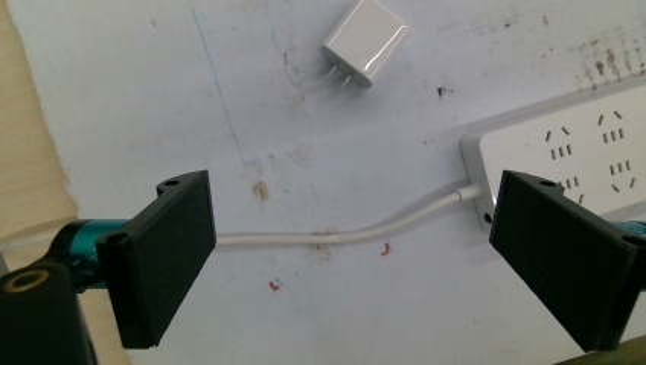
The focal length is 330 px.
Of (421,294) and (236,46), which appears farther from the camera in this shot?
(421,294)

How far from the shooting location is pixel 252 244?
26.6 cm

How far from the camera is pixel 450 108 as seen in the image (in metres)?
0.268

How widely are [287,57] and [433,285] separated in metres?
0.222

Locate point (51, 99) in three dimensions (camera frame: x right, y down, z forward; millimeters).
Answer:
(-208, -63, 250)

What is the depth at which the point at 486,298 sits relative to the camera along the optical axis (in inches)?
11.12

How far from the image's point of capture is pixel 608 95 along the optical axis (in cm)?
24.8

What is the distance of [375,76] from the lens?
237mm

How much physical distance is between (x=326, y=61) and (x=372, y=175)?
0.097 meters

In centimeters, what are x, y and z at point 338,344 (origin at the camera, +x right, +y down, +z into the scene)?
(1.3, 13.7, 27.8)

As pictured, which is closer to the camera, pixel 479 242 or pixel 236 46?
pixel 236 46

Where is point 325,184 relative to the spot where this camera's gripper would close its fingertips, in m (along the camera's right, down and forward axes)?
(-0.008, -0.006, 0.153)

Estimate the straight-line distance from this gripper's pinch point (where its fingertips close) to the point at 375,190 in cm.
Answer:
16.0

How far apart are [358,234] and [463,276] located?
9.9cm

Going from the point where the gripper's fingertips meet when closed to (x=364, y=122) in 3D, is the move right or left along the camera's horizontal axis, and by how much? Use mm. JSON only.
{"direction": "right", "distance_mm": 24}

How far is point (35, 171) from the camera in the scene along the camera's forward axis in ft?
0.838

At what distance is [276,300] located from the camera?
27.2 centimetres

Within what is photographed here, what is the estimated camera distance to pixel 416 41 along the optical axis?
0.262 meters

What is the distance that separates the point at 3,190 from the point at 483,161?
0.367 meters

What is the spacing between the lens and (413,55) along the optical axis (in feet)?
0.862

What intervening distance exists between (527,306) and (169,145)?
32.9 cm

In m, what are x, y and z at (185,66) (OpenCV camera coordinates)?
(-0.106, -0.090, 0.253)

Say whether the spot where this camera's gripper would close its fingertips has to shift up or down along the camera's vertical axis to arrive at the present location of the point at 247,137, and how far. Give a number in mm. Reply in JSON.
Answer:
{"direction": "up", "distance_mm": 43}

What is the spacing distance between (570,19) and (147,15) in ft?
1.101
